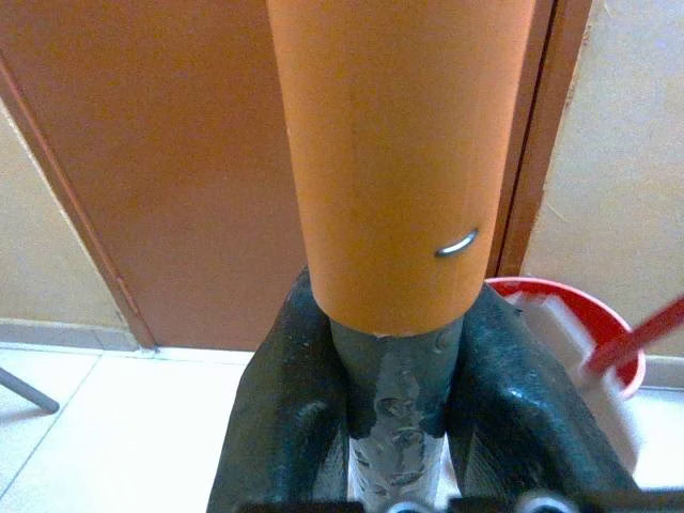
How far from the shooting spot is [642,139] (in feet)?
1.92

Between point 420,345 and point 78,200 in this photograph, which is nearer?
point 420,345

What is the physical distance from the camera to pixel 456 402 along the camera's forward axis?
69mm

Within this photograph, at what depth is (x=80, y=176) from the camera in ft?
2.43

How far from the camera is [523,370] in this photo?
6.0cm

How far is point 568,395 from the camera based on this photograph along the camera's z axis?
5.9 cm

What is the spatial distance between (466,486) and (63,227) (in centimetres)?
94.2

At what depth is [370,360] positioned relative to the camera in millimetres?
63

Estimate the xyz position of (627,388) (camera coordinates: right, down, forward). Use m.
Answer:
(0.422, 0.197, 0.646)

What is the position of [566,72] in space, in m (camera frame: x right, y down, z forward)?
(0.275, -0.232, 0.536)

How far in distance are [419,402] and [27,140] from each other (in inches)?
33.83

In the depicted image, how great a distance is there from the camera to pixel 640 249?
27.37 inches

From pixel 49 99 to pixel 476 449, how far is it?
2.650 ft

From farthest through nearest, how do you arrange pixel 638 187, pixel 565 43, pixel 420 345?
pixel 638 187 → pixel 565 43 → pixel 420 345

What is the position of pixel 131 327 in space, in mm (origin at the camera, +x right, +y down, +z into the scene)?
(-485, 158, 966)

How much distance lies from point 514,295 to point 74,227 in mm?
816

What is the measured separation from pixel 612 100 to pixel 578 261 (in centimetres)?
27.3

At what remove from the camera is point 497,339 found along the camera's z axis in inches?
2.55

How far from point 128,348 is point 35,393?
0.20m

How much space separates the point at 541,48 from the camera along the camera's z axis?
523mm

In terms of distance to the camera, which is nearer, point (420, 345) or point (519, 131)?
point (420, 345)

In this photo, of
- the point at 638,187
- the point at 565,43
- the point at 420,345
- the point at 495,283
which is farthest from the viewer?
the point at 495,283
